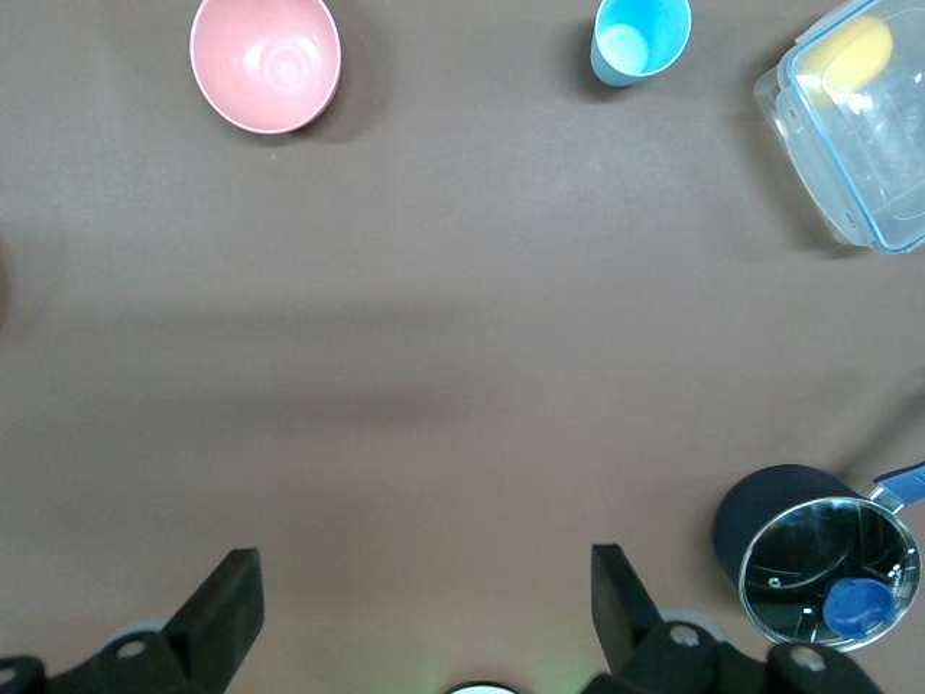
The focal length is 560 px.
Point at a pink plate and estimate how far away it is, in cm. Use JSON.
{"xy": [265, 57], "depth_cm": 52.9}
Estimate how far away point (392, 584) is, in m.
0.657
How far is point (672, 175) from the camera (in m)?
0.546
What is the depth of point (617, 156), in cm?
54.4
